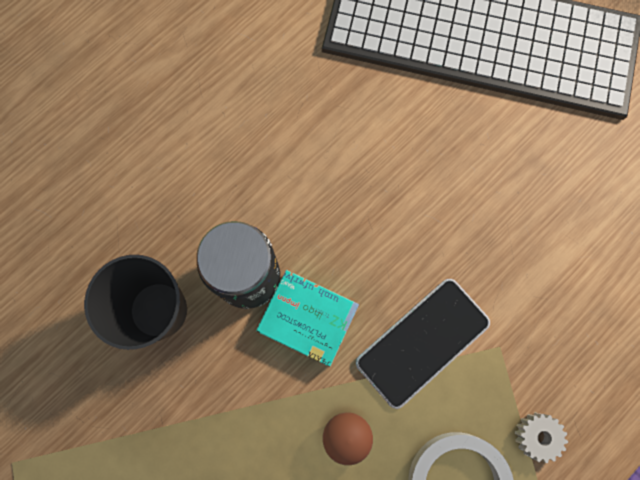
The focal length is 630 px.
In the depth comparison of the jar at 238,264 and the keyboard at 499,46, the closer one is the jar.
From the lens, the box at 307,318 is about 65.0 centimetres away.
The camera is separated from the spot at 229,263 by 55.7 centimetres.
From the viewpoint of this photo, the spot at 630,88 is 71.7 centimetres away.
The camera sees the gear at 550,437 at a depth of 63.7 centimetres.
